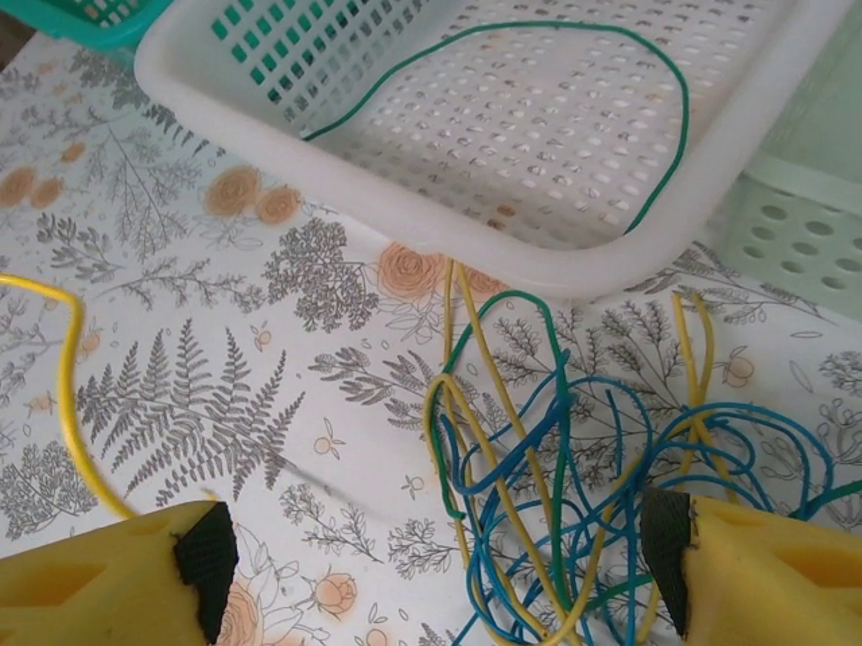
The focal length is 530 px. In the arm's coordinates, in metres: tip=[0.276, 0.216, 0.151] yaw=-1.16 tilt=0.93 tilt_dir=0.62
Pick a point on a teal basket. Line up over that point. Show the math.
Teal basket: pixel (78, 26)
Going straight down, the gripper lands at: (526, 554)
Gap right in the image ≈ -0.195 m
Gap up in the image ≈ 0.252 m
Image right, in the arm's axes = (cos(yaw), sin(yaw)) = (cos(-1.16), sin(-1.16)) = (0.399, -0.917)
Image up, in the arm's axes = (-sin(yaw), cos(yaw)) = (0.917, 0.399)
Move = gap right · image right + gap up · image up = -0.195 · (0.399, -0.917) + 0.252 · (0.917, 0.399) = (0.153, 0.279) m
Goal = tip + move = (0.276, 0.216) + (0.153, 0.279) = (0.429, 0.495) m
Length of the move = √(0.153² + 0.279²) = 0.318 m
Lined up before the move (within 0.02 m)? 0.318 ≥ 0.02, so no
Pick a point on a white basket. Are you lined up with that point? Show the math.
White basket: pixel (509, 154)
Going straight down, the gripper lands at: (526, 554)
Gap right in the image ≈ 0.009 m (measured in the arm's xy plane; from this camera angle, the point appears left of the landing spot)
Gap up in the image ≈ 0.201 m
Image right, in the arm's axes = (cos(yaw), sin(yaw)) = (cos(-1.16), sin(-1.16)) = (0.399, -0.917)
Image up, in the arm's axes = (-sin(yaw), cos(yaw)) = (0.917, 0.399)
Move = gap right · image right + gap up · image up = 0.009 · (0.399, -0.917) + 0.201 · (0.917, 0.399) = (0.188, 0.072) m
Goal = tip + move = (0.276, 0.216) + (0.188, 0.072) = (0.464, 0.288) m
Length of the move = √(0.188² + 0.072²) = 0.201 m
Lined up (within 0.02 m)? 0.201 ≥ 0.02, so no
